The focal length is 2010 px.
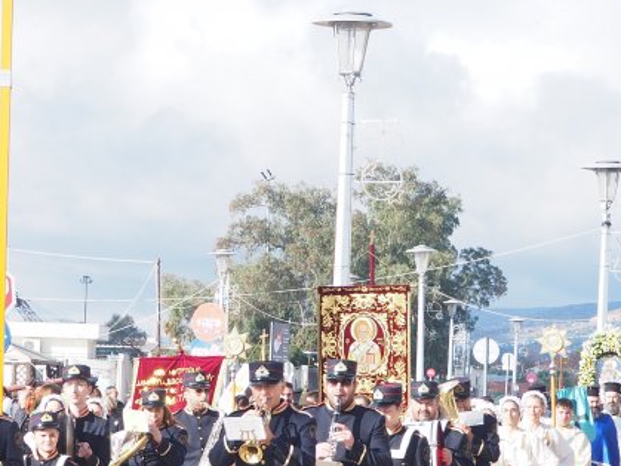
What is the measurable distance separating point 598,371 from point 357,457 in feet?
102

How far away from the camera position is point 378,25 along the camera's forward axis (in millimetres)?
23948

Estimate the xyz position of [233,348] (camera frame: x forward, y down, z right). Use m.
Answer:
(38.09, 2.18, -1.46)

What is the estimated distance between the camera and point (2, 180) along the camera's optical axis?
738 inches

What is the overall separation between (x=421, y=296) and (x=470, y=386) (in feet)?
128

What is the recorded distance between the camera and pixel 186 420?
16.8m

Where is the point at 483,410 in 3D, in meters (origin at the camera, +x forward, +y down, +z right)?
(16.12, 1.42, 1.38)

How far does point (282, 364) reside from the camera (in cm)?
1216

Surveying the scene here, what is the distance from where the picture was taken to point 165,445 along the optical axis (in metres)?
15.0

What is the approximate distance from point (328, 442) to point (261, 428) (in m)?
0.49

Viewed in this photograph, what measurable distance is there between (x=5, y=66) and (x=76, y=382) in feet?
14.1

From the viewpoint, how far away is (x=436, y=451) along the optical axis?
46.9 ft

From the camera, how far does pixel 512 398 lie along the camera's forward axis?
66.8ft

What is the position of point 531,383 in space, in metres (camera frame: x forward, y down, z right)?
(23.55, 1.76, 2.57)

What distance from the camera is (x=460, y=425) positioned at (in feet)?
49.6

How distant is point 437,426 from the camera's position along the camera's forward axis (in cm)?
1460
